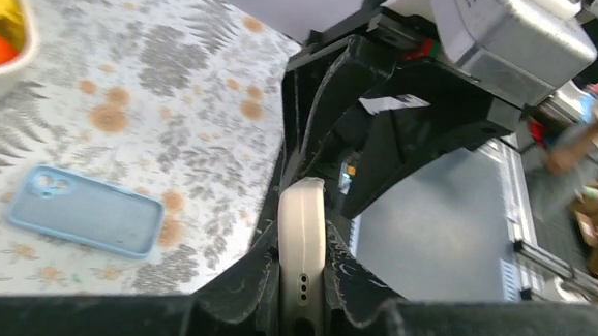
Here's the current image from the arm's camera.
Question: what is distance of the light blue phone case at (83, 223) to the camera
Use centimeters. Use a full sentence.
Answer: The z-distance from the camera to the light blue phone case at (83, 223) is 45.0 cm.

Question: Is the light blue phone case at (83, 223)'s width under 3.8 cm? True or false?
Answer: False

